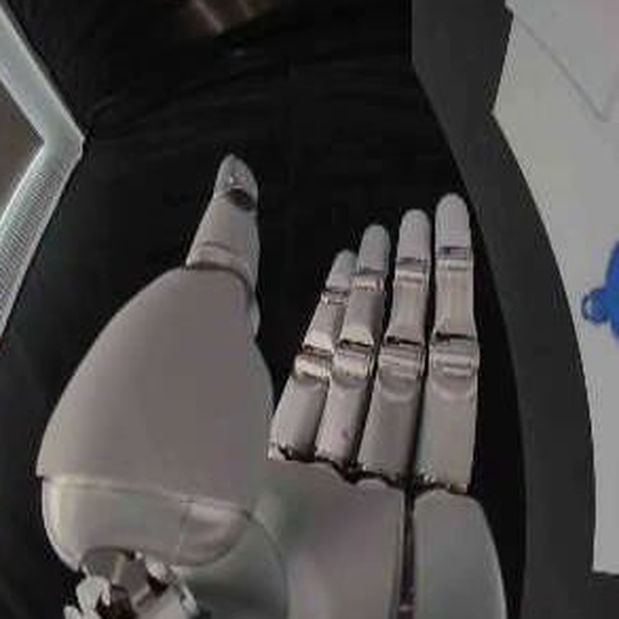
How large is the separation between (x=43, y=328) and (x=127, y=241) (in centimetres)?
52.0

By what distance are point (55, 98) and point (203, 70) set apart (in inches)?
34.39

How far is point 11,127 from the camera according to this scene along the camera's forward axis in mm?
779

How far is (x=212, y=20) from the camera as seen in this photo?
92.2 centimetres

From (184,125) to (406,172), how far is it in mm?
918

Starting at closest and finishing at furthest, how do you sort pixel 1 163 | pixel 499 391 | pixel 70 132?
pixel 499 391 → pixel 1 163 → pixel 70 132

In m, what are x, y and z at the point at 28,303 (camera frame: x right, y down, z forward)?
(-1.309, -0.008, 0.914)

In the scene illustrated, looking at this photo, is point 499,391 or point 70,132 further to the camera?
point 70,132

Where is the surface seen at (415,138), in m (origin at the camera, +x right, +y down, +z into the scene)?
(0.361, -0.438, 0.854)

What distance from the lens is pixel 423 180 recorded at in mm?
803

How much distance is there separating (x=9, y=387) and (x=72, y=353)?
1.643 feet

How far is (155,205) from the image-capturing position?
3.076 ft

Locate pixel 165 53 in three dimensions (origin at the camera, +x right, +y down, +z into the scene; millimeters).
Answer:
(-629, -969, 1006)

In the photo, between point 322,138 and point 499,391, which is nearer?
point 499,391

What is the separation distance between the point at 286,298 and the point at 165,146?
2.672ft

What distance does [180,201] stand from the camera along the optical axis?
91.9 centimetres

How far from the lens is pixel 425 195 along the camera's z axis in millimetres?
787

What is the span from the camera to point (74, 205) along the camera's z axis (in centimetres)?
105.2

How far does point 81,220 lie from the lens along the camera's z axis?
1.005m

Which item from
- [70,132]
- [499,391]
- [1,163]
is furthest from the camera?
[70,132]

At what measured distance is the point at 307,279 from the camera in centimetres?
75.9

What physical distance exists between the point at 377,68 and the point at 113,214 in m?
1.191

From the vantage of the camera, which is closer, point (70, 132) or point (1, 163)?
point (1, 163)
